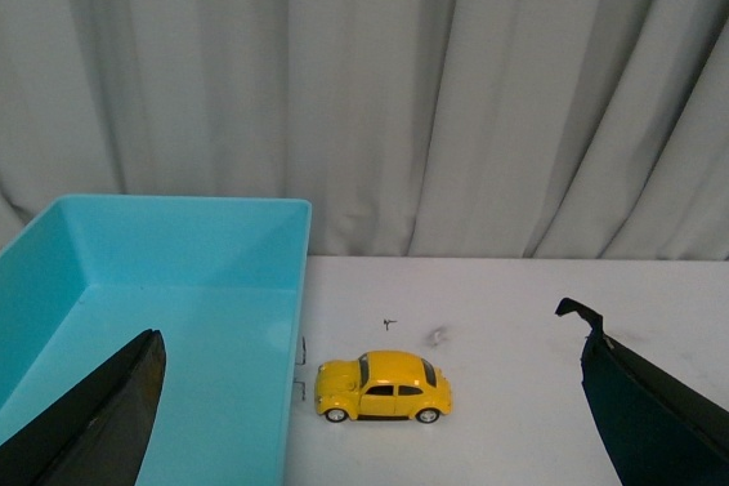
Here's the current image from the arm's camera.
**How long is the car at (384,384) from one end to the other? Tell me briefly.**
About 10.1 centimeters.

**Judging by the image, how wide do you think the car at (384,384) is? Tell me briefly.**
Probably around 4.9 centimeters.

